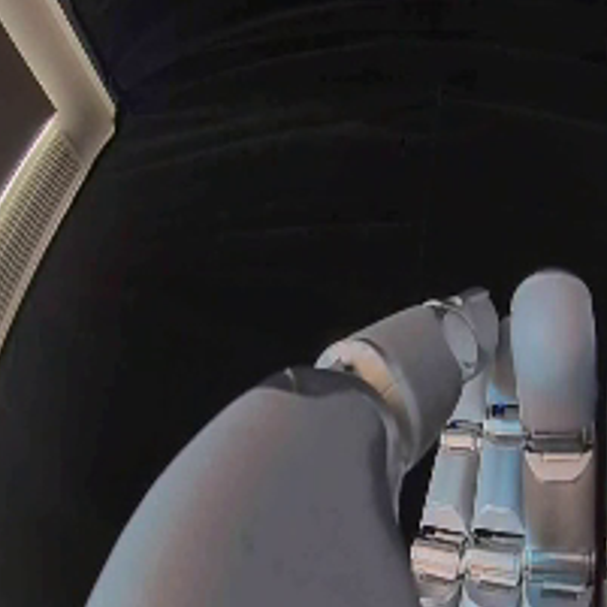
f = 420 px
(1) What's the depth of the surface at x=578, y=46 in this frame in centimeters? A rough figure will do. Say it as you would aloud.
Solution: ninety-four centimetres
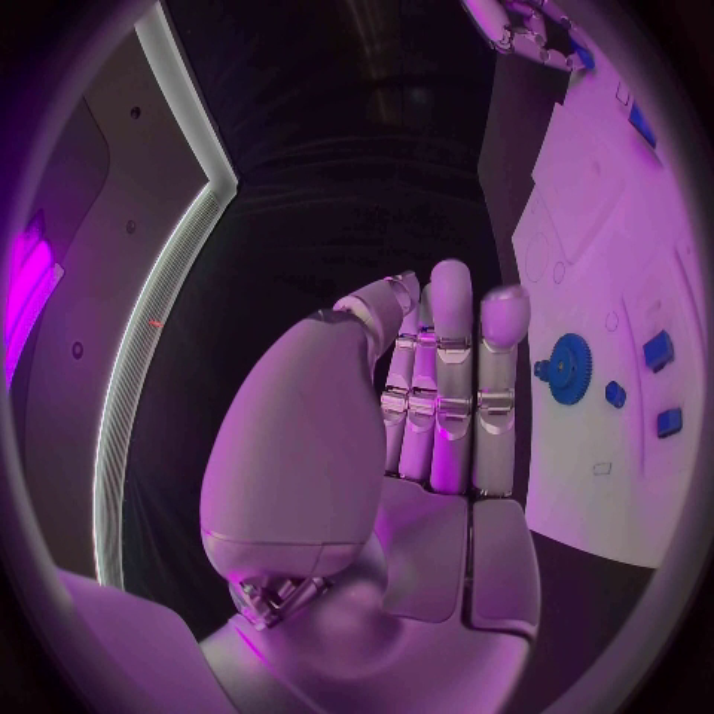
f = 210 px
(2) What's the depth of the surface at x=374, y=206 in this frame in centimeters? A rough figure will do. Say it as you would aloud.
Solution: ninety centimetres
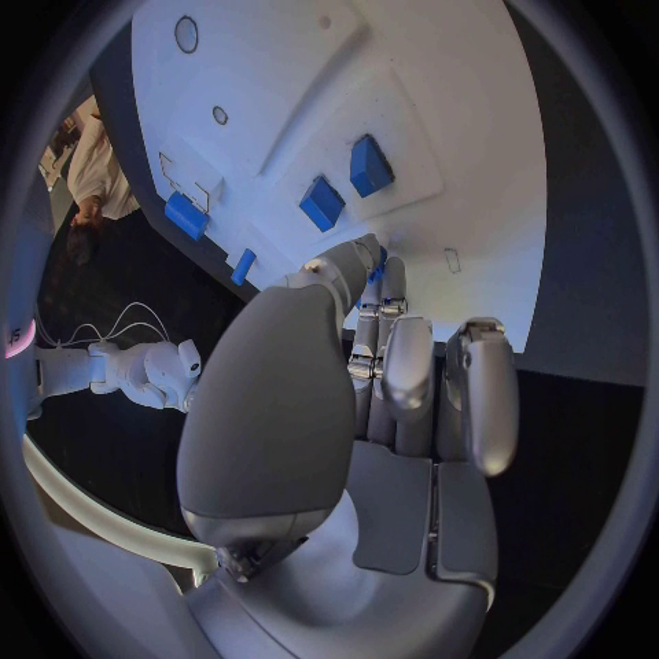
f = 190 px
(3) What's the depth of the surface at x=256, y=221 in this frame in centimeters? A rough figure will do. Say it as you would aloud.
Solution: eighteen centimetres
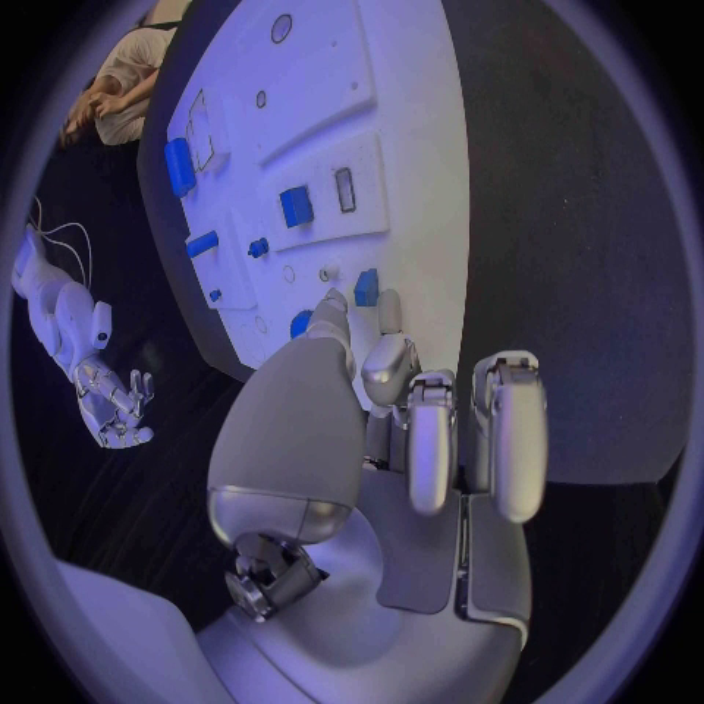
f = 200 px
(4) What's the depth of the surface at x=225, y=182 in this frame in centimeters? A rough figure will do. Say it as you would aloud.
Solution: sixteen centimetres
